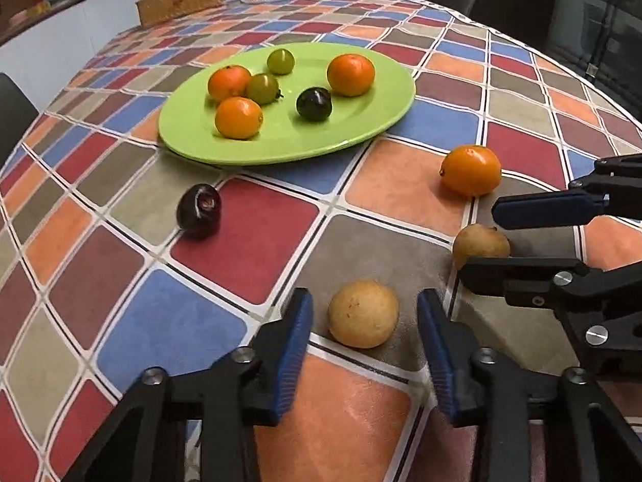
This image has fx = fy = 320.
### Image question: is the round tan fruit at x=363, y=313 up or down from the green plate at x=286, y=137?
Down

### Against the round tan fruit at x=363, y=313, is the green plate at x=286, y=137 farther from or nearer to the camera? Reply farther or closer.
Farther

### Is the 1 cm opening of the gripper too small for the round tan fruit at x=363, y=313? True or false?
True

